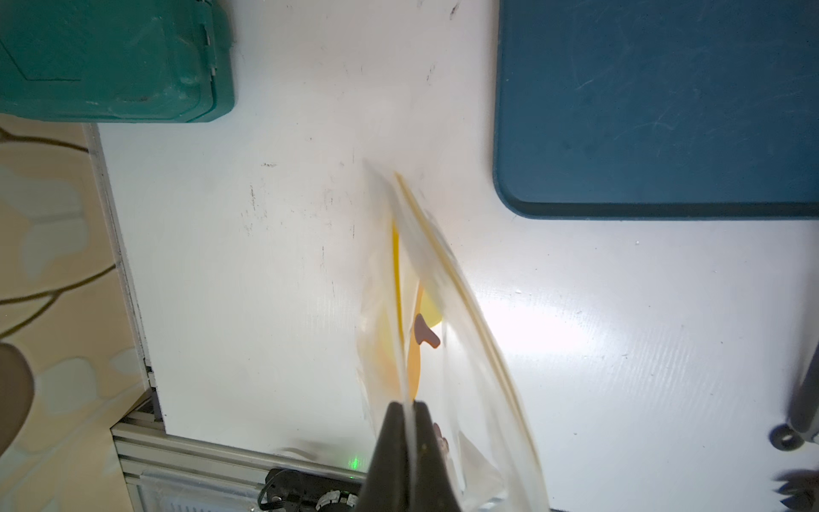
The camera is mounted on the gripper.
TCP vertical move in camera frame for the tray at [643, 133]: up
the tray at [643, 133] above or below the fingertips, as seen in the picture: above
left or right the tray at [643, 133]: right
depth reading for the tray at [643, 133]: 0.200 metres
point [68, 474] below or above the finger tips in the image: below
